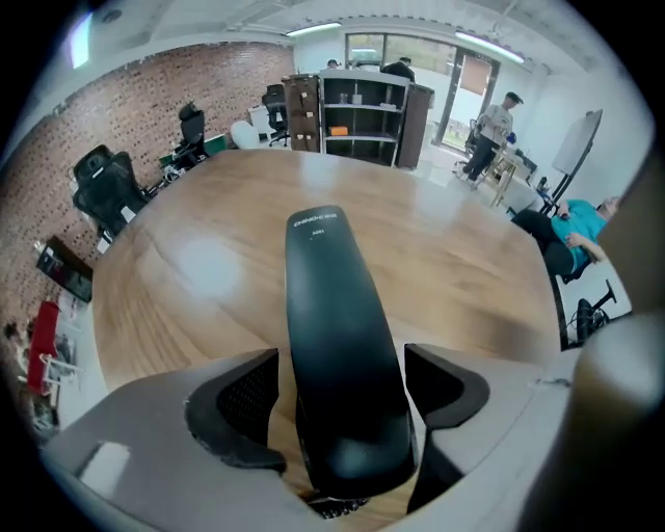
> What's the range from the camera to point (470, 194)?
Approx. 1504mm
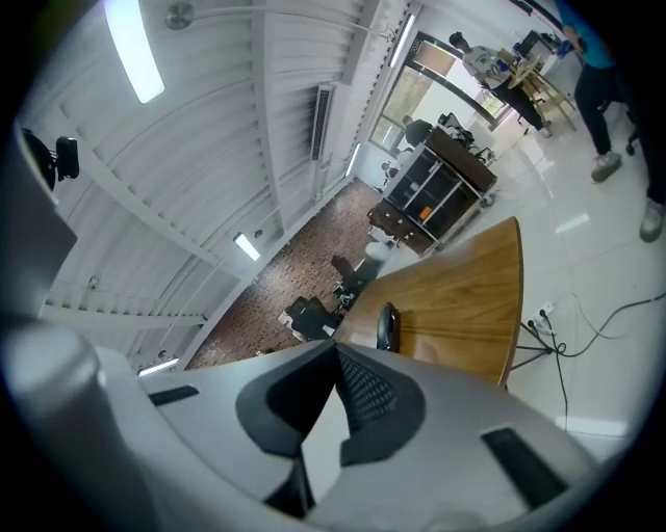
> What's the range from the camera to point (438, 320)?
Approx. 287mm
